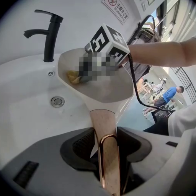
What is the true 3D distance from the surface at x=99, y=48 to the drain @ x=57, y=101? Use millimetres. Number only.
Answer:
252
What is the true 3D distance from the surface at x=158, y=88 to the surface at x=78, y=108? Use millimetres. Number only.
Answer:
4067
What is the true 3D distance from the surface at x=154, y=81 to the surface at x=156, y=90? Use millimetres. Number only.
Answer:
1238
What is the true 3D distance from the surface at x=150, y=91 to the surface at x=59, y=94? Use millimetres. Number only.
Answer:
3921
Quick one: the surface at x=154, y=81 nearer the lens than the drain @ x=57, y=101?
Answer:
No
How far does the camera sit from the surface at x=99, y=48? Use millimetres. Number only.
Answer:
98
